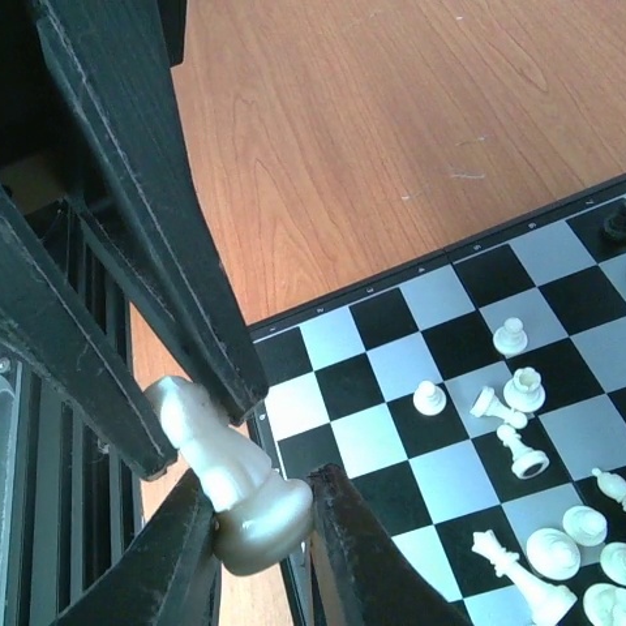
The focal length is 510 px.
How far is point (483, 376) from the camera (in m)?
0.259
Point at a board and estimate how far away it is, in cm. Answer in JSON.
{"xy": [347, 357], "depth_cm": 29.0}
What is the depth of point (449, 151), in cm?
34.8
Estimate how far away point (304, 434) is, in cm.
27.9
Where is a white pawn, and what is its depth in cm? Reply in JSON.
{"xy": [488, 404], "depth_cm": 23.9}
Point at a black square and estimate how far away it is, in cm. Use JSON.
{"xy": [350, 387], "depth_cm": 28.1}
